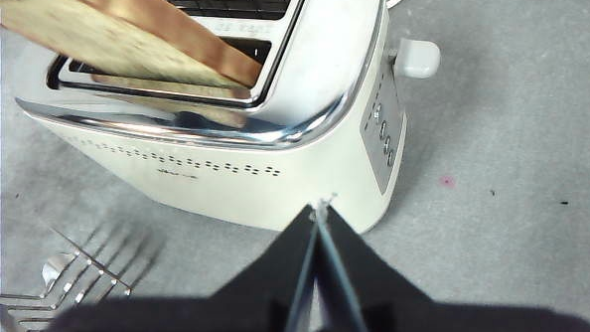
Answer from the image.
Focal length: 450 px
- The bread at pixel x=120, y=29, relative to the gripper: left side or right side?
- left
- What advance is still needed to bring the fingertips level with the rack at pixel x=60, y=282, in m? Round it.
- 0.24 metres
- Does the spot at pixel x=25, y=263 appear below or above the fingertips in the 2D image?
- below
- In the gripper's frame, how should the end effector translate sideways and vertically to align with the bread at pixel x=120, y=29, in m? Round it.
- 0.09 metres to the left, 0.04 metres up
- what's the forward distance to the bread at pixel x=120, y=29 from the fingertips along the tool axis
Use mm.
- 89 millimetres
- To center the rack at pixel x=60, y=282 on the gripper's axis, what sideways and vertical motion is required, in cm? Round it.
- 26 centimetres to the left, 23 centimetres down
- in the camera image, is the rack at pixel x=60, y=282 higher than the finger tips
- no
